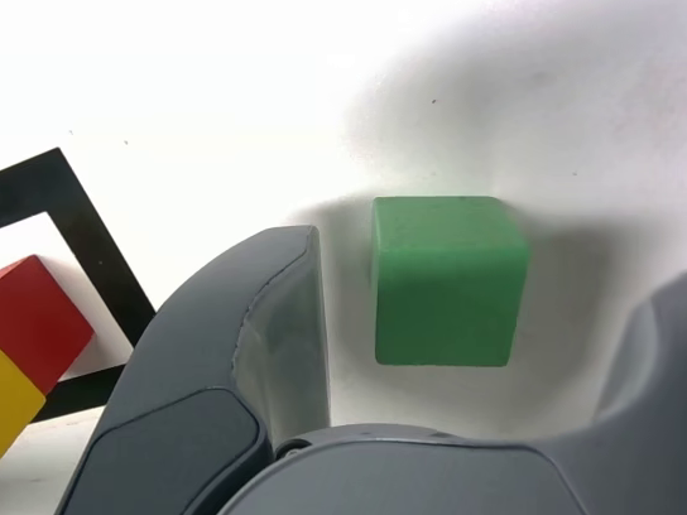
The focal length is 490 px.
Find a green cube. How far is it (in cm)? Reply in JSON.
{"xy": [448, 280], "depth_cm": 13.1}
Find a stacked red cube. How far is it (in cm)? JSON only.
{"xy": [14, 321], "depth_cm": 16.7}
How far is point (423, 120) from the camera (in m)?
0.153
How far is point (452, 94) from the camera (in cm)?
14.9
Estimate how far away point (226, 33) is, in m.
0.145
